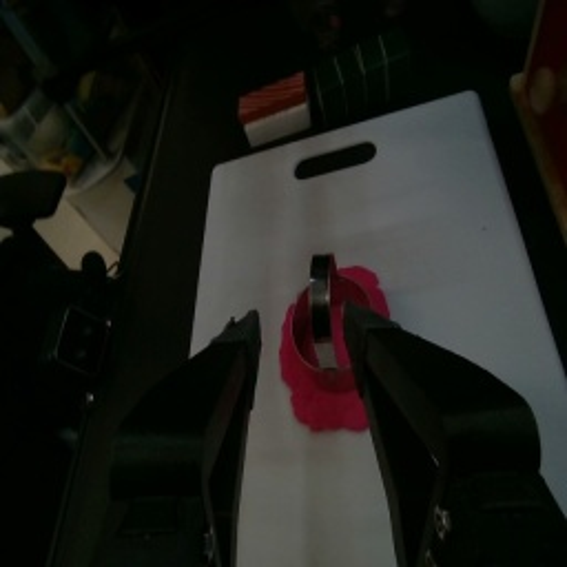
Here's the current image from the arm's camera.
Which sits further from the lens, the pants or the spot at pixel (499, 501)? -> no pants visible
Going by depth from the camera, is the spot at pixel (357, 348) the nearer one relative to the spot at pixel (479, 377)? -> no
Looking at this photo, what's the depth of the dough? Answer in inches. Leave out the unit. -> 9.1
